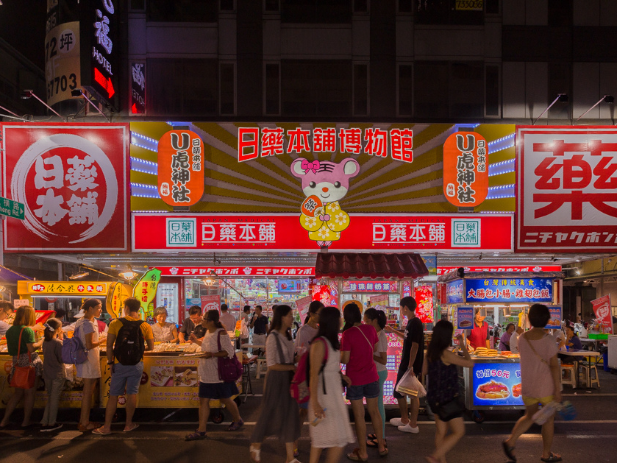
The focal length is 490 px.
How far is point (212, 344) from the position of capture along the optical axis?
23.3 ft

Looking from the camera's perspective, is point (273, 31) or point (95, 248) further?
point (273, 31)

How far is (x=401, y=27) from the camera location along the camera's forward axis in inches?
677

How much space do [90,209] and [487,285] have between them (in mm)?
9591

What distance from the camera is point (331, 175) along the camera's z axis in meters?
12.9

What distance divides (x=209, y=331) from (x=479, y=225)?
8249 mm

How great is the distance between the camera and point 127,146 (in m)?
12.5

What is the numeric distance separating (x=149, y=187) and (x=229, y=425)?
23.2 feet

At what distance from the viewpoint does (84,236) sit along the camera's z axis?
40.6 feet

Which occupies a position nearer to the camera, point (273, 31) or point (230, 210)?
point (230, 210)

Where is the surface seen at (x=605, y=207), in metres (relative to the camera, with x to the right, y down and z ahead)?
(7.65, -0.62, 12.59)

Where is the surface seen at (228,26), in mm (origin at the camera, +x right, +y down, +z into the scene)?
(-2765, -7078, 16977)

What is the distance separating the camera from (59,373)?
7.90 meters

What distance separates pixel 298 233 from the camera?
12.8 metres

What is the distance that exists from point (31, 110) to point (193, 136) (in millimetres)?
23384

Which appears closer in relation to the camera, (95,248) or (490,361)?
(490,361)

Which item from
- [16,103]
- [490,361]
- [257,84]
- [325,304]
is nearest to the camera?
[490,361]

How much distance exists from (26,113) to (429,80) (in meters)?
25.2

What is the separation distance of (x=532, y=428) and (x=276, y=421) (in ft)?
14.7

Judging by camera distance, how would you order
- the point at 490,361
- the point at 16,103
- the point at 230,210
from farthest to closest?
the point at 16,103
the point at 230,210
the point at 490,361

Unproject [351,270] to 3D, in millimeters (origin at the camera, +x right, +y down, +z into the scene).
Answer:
(929, 849, 10688)

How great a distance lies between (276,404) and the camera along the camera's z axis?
5.49m

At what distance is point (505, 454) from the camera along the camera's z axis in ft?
19.9
